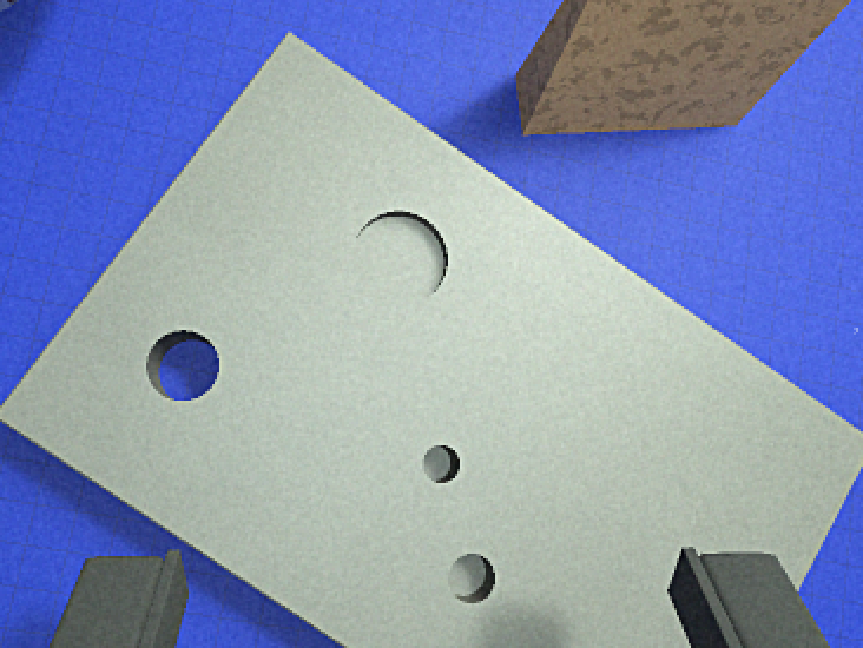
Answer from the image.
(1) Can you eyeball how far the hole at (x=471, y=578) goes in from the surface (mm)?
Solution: 8 mm.
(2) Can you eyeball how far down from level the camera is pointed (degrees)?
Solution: 75°.
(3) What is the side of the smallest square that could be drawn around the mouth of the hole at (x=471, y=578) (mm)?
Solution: 11 mm.
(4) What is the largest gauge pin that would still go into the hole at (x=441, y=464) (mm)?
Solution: 8 mm.
